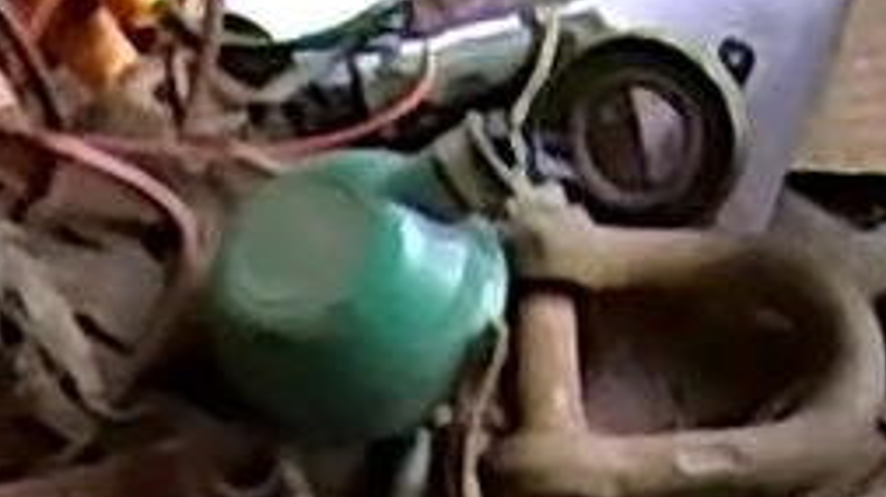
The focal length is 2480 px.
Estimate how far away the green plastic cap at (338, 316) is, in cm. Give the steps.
Edge pixels: (205, 297), (509, 297)
True size ≈ 6.9 cm
Size in pixels = 509 - 205 = 304 px
Depth = focal length × true size / size in pixels = 2480 × 6.9 / 304 = 56.3 cm
